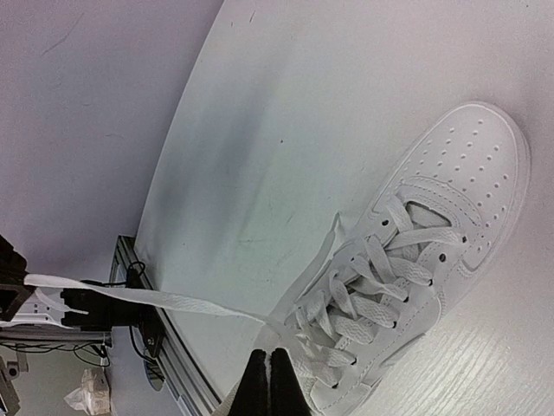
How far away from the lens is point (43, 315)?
0.39 meters

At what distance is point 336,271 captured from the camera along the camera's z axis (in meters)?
0.15

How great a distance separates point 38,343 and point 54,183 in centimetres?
44.0

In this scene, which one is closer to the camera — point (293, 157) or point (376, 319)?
point (376, 319)

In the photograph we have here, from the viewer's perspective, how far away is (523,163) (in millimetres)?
123

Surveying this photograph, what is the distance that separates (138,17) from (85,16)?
10.5 centimetres

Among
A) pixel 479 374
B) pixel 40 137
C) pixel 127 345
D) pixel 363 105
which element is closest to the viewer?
pixel 479 374

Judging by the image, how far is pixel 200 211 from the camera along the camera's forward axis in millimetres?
431

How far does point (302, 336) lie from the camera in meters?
0.14

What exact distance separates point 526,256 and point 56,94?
0.68m

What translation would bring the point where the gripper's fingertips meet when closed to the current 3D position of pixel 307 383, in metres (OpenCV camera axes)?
(0.015, 0.030, 0.028)

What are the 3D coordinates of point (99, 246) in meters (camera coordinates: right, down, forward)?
(-0.392, 0.087, 0.606)

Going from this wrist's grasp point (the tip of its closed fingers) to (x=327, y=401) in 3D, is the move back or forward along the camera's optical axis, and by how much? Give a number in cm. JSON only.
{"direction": "forward", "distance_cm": 2.7}

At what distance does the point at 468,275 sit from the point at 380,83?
0.612ft

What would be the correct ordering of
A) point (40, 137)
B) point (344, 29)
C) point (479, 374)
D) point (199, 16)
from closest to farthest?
point (479, 374), point (344, 29), point (40, 137), point (199, 16)

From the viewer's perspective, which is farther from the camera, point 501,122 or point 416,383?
point 416,383

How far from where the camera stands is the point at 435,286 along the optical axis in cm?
12.3

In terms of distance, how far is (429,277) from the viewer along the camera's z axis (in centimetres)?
12.3

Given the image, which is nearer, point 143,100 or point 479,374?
point 479,374

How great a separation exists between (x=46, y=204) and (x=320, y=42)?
584mm

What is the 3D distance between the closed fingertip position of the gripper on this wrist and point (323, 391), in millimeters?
48

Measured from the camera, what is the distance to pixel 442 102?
0.20m

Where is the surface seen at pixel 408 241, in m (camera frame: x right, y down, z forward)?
(0.067, 0.016, 0.135)

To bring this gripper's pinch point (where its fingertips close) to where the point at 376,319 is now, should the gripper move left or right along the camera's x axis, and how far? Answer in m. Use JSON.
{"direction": "right", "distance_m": 0.046}

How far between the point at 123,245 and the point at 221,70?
434mm

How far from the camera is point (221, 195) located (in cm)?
39.6

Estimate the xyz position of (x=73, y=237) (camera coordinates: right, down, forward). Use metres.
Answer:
(-0.437, 0.064, 0.560)
